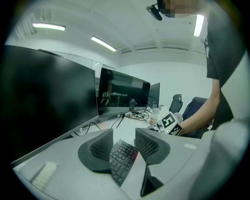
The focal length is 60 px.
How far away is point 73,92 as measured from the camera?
21.6 centimetres

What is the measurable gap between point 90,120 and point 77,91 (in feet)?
0.59

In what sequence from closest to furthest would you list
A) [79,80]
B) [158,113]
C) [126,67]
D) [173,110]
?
1. [79,80]
2. [158,113]
3. [173,110]
4. [126,67]

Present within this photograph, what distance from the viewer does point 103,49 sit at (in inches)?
96.94

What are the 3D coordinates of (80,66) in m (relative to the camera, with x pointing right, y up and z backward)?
(-0.229, 0.168, -0.235)

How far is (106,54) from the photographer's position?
108.35 inches

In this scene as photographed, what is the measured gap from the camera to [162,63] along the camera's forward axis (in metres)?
2.22

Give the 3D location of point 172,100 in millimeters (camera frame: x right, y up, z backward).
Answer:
(2003, -3, -2085)

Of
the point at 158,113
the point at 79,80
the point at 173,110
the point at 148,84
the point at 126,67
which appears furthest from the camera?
the point at 126,67

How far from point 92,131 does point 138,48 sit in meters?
4.17

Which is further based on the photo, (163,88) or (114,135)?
(163,88)

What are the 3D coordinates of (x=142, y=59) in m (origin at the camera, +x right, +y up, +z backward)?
(0.964, 2.200, -2.740)

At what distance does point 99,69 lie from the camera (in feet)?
8.88

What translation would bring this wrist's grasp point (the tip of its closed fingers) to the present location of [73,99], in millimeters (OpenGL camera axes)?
(-237, 57, -106)

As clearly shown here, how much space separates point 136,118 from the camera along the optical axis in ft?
2.28

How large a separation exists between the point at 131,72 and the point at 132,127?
10.386 ft

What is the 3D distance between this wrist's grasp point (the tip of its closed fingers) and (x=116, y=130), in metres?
0.39

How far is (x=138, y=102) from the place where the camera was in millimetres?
660

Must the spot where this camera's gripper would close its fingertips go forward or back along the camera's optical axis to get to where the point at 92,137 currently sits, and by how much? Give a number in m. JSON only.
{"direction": "back", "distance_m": 0.039}

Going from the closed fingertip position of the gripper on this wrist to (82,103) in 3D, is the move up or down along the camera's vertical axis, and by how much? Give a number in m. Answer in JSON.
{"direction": "up", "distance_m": 0.035}

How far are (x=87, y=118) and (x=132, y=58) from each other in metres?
3.87

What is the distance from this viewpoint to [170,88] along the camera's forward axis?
212.9cm

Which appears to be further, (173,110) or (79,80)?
(173,110)

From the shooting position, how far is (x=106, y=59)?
2.81 metres

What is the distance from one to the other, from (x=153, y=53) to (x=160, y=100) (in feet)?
7.90

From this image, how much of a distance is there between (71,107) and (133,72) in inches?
130.36
